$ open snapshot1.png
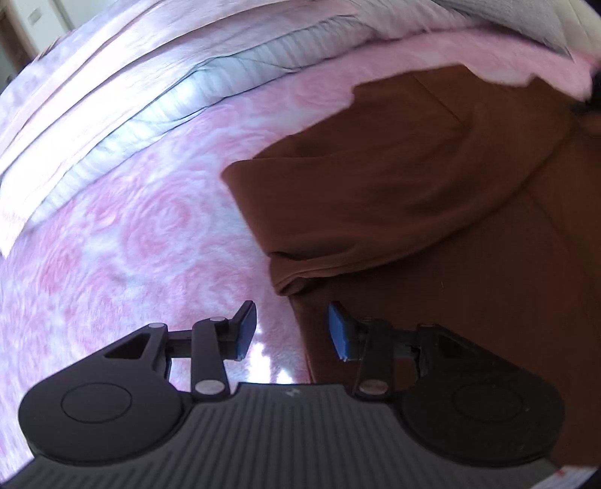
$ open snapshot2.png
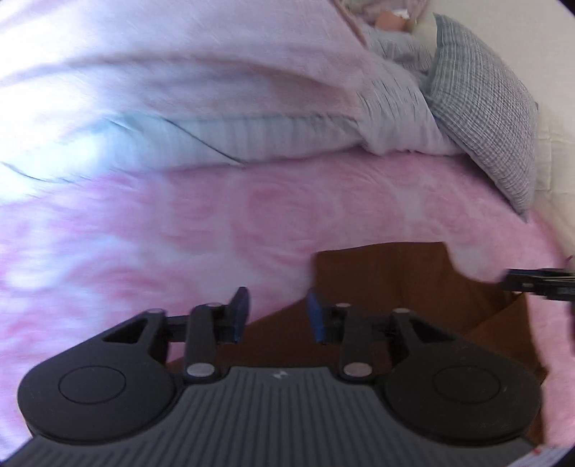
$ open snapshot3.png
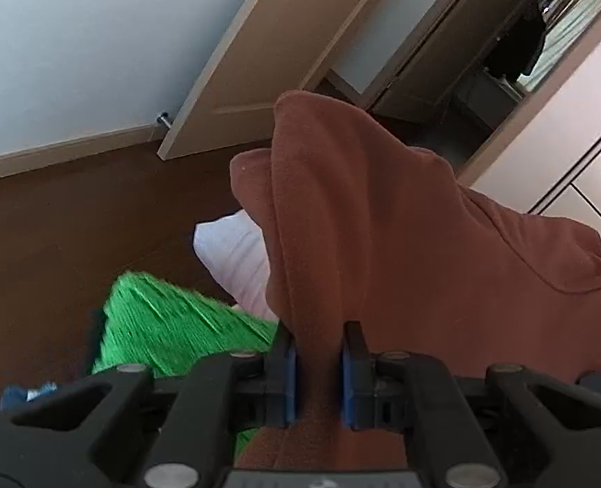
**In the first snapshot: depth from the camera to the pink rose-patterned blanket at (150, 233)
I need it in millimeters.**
265 mm

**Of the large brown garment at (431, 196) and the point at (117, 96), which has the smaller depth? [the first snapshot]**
the large brown garment at (431, 196)

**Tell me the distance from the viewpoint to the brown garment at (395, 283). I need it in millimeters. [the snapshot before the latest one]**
232 mm

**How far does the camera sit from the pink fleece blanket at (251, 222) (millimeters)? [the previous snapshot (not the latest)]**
243 mm

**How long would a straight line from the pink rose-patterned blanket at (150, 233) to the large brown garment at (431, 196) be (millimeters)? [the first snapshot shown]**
264 mm

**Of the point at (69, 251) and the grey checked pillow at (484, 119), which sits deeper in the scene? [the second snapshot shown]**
the grey checked pillow at (484, 119)

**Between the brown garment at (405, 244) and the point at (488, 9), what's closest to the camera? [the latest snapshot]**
the brown garment at (405, 244)

